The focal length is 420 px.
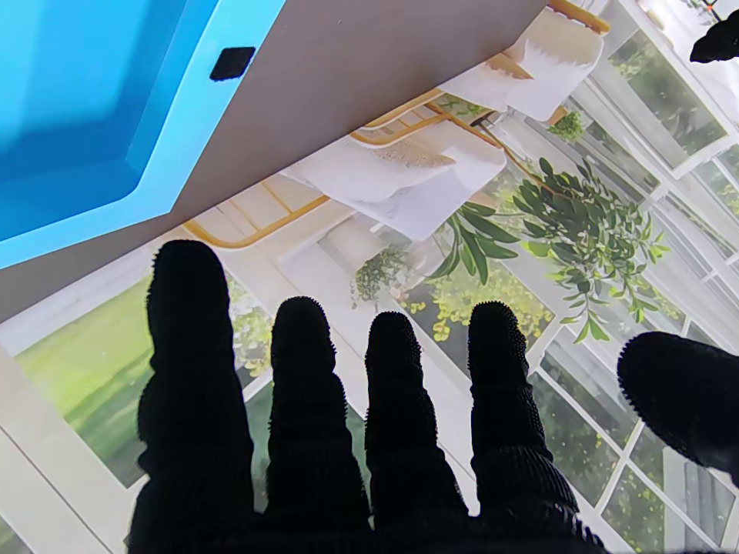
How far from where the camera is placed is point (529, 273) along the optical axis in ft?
2.06

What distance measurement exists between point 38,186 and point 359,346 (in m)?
0.35

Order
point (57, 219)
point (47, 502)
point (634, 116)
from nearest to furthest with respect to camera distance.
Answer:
1. point (57, 219)
2. point (47, 502)
3. point (634, 116)

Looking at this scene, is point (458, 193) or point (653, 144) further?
point (653, 144)

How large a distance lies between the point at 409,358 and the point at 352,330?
400 millimetres

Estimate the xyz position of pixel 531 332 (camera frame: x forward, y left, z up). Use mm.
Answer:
(588, -231, -79)

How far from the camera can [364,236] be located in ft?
1.93

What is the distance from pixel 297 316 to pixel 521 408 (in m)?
0.07

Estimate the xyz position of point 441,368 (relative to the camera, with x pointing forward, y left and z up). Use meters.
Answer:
(0.541, -0.094, -0.118)

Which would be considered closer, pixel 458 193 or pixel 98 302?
pixel 98 302

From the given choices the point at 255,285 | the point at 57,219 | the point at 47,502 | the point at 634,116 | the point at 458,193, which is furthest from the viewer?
the point at 634,116

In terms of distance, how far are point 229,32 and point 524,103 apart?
0.76m

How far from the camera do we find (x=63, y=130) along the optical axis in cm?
27.2

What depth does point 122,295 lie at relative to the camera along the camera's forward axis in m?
0.48

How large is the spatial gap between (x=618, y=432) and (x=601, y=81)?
76.2 centimetres

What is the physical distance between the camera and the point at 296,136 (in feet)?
1.78

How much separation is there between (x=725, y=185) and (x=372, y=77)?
0.82m

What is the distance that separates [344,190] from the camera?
612 mm

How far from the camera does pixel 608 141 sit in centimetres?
85.0

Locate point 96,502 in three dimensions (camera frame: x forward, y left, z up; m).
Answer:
(0.408, 0.257, -0.213)

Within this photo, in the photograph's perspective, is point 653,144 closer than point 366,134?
No

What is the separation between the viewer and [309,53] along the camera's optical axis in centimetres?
40.0

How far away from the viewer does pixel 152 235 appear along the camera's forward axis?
0.50 metres
